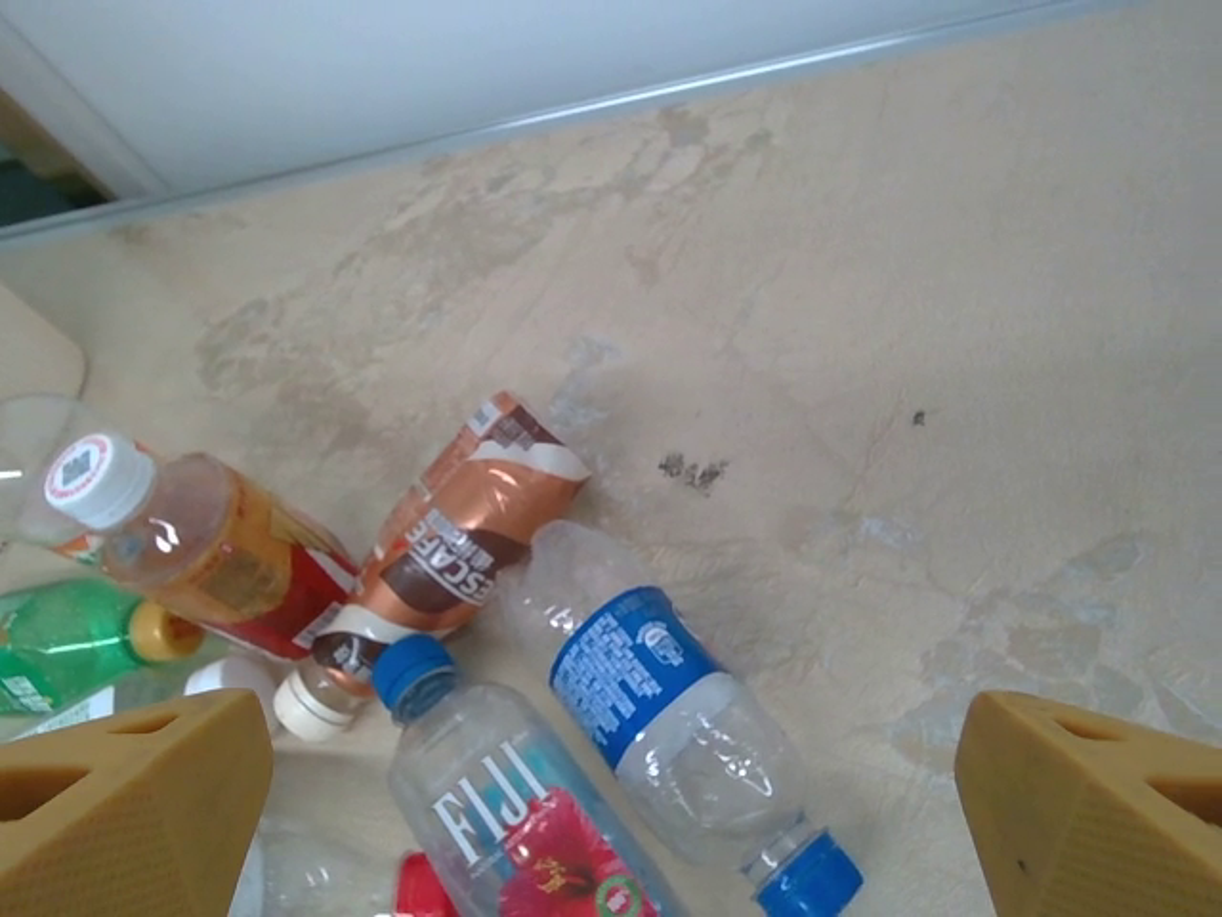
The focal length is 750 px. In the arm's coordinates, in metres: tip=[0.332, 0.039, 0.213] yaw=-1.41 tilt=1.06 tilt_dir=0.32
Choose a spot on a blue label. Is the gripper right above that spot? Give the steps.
Blue label: pixel (621, 669)
Where the gripper would land: (762, 848)
Error right in the picture: about -0.039 m
Error up in the picture: about 0.052 m
Picture right, in the arm's axes = (cos(yaw), sin(yaw)) = (cos(-1.41), sin(-1.41)) = (0.160, -0.987)
Picture up, in the arm's axes = (-sin(yaw), cos(yaw)) = (0.987, 0.160)
Move = error right * picture right + error up * picture up = -0.039 * (0.160, -0.987) + 0.052 * (0.987, 0.160) = (0.045, 0.047) m
Target = tip + move = (0.332, 0.039) + (0.045, 0.047) = (0.377, 0.086) m
Length of the move = sqrt(0.045^2 + 0.047^2) = 0.065 m
Lined up (within 0.02 m)? 0.065 >= 0.02, so no
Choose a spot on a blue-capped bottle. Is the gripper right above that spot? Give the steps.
Blue-capped bottle: pixel (711, 772)
Where the gripper would land: (762, 848)
Error right in the picture: about -0.012 m
Error up in the picture: about 0.020 m
Picture right, in the arm's axes = (cos(yaw), sin(yaw)) = (cos(-1.41), sin(-1.41)) = (0.160, -0.987)
Picture up, in the arm's axes = (-sin(yaw), cos(yaw)) = (0.987, 0.160)
Move = error right * picture right + error up * picture up = -0.012 * (0.160, -0.987) + 0.020 * (0.987, 0.160) = (0.018, 0.015) m
Target = tip + move = (0.332, 0.039) + (0.018, 0.015) = (0.350, 0.054) m
Length of the move = sqrt(0.018^2 + 0.015^2) = 0.023 m
Lined up (within 0.02 m)? 0.023 >= 0.02, so no
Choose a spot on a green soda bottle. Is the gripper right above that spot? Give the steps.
Green soda bottle: pixel (73, 635)
Where the gripper would land: (762, 848)
Error right in the picture: about -0.298 m
Error up in the picture: about 0.089 m
Picture right, in the arm's axes = (cos(yaw), sin(yaw)) = (cos(-1.41), sin(-1.41)) = (0.160, -0.987)
Picture up, in the arm's axes = (-sin(yaw), cos(yaw)) = (0.987, 0.160)
Move = error right * picture right + error up * picture up = -0.298 * (0.160, -0.987) + 0.089 * (0.987, 0.160) = (0.040, 0.308) m
Target = tip + move = (0.332, 0.039) + (0.040, 0.308) = (0.372, 0.347) m
Length of the move = sqrt(0.040^2 + 0.308^2) = 0.311 m
Lined up (within 0.02 m)? 0.311 >= 0.02, so no
